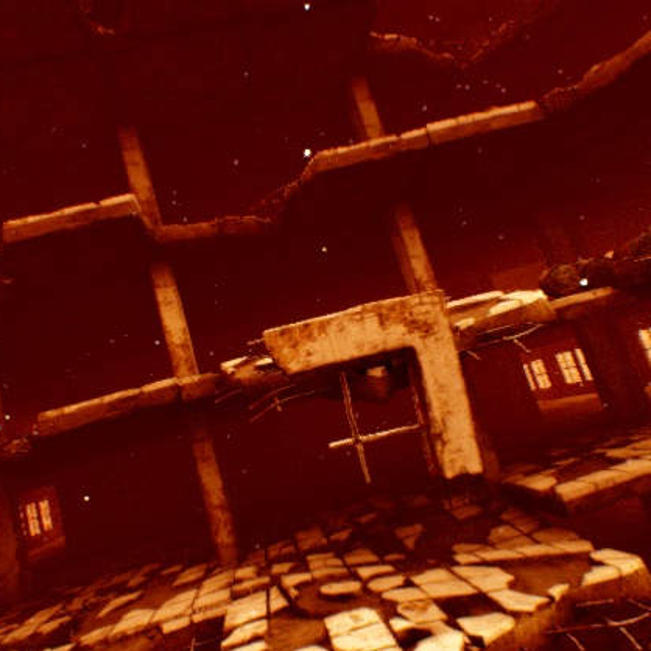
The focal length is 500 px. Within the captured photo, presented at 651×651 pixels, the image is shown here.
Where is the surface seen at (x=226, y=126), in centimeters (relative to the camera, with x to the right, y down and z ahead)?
(-225, -446, 1117)

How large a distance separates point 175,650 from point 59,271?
21.2ft

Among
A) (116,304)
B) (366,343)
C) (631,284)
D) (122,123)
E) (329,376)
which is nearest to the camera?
(366,343)

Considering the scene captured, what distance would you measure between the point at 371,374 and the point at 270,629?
3145mm

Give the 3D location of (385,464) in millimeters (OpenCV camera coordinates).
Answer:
(1893, 4527, 16229)

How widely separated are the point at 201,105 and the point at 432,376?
823 centimetres

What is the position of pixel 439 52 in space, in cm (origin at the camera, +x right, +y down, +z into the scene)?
(346, -840, 1584)

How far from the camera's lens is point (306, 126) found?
1211 cm

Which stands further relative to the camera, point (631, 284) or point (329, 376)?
point (631, 284)

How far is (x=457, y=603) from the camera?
5361 mm

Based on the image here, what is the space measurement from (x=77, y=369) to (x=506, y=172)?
541 inches

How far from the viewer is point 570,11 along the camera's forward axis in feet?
36.5

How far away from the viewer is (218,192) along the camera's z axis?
540 inches

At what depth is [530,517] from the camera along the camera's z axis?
27.2 ft

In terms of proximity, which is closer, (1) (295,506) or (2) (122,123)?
(2) (122,123)

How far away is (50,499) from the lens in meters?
23.9

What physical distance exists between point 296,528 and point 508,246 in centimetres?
1152

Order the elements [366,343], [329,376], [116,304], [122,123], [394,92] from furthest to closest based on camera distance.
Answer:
[394,92] > [116,304] > [122,123] > [329,376] > [366,343]

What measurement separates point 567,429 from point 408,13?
1179 cm

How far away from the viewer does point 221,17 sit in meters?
8.37

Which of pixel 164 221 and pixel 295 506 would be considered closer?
pixel 295 506

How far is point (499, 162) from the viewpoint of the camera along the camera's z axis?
9949mm

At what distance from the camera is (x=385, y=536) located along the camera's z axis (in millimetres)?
8965
